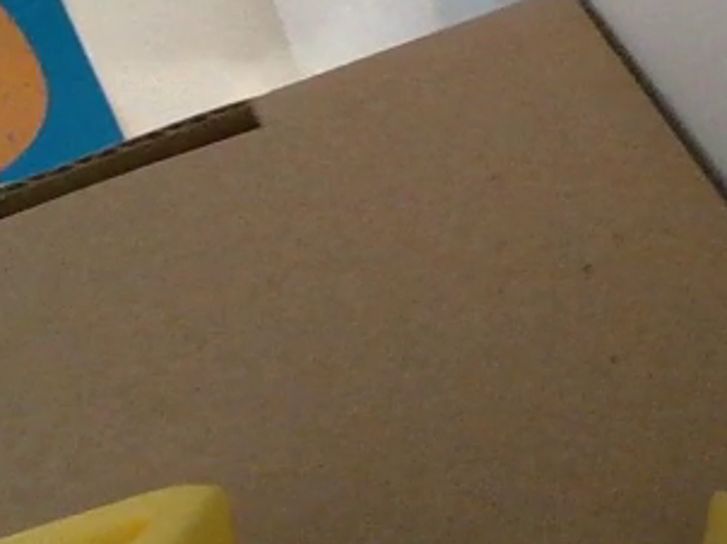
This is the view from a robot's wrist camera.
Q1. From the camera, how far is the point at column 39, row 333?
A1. 12.6 cm.

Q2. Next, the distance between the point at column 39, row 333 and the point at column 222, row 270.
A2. 2.4 cm.

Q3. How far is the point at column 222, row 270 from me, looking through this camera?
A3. 12.6 cm.

